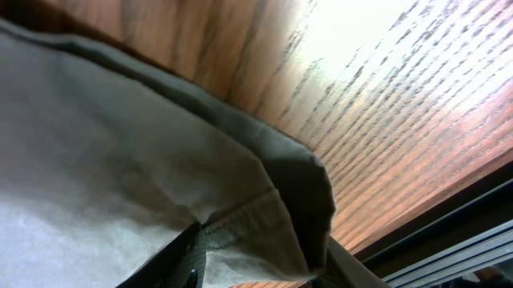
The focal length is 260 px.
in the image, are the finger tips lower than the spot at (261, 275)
No
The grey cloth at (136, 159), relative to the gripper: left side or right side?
Left
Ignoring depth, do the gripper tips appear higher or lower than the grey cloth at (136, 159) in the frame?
Lower
